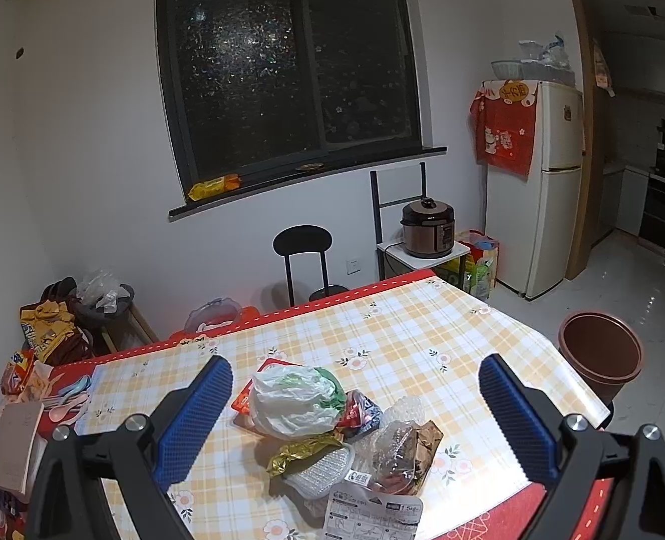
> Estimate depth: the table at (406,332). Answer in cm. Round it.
Close to 67 cm.
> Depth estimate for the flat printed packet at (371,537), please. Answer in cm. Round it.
Somewhere near 26 cm.
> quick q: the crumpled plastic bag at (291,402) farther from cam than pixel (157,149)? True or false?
False.
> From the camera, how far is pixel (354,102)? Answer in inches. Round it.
Estimated at 62 in.
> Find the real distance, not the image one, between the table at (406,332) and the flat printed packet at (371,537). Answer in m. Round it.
My estimate is 0.46 m.
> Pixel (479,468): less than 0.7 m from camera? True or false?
True.
